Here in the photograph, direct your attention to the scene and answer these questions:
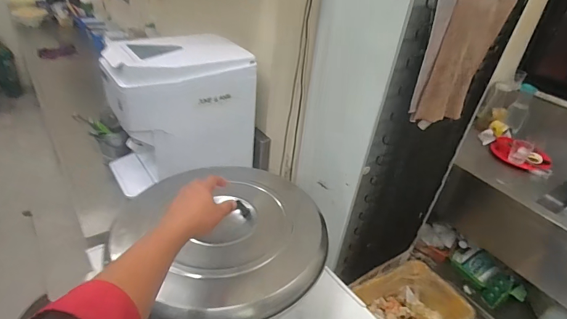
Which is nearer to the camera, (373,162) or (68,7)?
(373,162)

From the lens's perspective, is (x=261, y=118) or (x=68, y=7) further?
(x=68, y=7)

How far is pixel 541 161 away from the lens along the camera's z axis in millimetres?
1596

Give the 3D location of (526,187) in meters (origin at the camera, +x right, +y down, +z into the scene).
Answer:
(1.094, 0.126, 1.613)

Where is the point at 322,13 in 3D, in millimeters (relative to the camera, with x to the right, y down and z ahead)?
(124, -462, 1136)

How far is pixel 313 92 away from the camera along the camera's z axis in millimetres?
1281

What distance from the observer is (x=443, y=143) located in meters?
1.50

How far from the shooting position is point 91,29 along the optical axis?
2198mm

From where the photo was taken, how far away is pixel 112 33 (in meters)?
1.98

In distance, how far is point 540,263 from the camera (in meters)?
1.90

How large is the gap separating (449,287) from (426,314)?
21.6 centimetres

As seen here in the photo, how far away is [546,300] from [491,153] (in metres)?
0.68

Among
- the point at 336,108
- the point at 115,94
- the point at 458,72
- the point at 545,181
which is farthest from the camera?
the point at 545,181

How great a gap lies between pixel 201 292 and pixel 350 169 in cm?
64.4

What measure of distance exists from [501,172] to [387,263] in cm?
69.2

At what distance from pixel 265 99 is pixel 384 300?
1192mm

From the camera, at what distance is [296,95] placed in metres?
1.11

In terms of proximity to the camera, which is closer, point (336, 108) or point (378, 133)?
point (378, 133)

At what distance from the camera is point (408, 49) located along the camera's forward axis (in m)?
0.94

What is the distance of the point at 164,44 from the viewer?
1023 millimetres

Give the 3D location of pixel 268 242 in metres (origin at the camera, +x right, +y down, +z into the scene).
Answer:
(-0.036, 0.200, 0.860)

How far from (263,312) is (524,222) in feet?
5.79

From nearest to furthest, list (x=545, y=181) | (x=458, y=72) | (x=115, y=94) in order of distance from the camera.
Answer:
(x=115, y=94)
(x=458, y=72)
(x=545, y=181)
